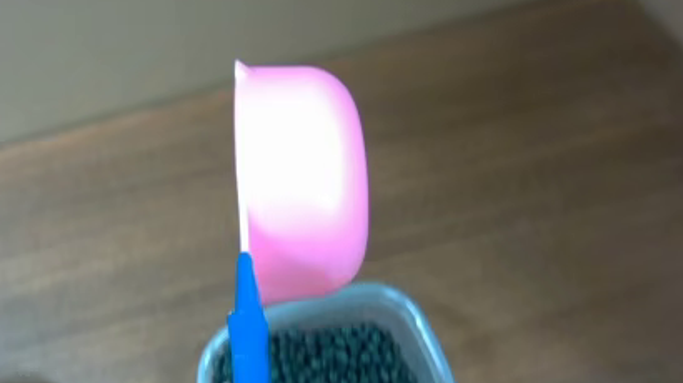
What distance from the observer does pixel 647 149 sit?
1.821 feet

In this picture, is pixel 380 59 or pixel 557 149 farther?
pixel 380 59

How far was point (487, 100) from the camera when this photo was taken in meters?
0.583

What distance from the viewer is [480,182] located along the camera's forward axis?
526 mm

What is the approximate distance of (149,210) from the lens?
0.492m

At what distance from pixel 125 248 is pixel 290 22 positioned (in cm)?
27.9

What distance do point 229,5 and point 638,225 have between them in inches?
16.47

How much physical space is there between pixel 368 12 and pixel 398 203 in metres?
0.217

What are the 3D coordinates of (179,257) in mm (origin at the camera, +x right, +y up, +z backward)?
(-146, -59, -467)

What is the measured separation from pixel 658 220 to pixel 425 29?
306mm

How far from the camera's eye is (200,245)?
1.556 ft

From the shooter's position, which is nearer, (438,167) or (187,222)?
(187,222)

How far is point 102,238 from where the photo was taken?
0.472 meters

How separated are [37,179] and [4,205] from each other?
0.041 m

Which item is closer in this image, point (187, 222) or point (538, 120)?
point (187, 222)

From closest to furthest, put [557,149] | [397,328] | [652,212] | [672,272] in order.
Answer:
[397,328] → [672,272] → [652,212] → [557,149]

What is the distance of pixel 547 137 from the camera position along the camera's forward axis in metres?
0.559

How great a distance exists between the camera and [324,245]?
13.3cm

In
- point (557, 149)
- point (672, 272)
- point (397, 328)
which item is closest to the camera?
point (397, 328)

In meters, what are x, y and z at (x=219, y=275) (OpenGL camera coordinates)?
(-0.107, -0.073, -0.459)

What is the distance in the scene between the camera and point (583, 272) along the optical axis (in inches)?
18.85

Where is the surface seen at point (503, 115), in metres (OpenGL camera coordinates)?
(0.159, 0.075, -0.572)

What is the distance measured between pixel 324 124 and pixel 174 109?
466 mm
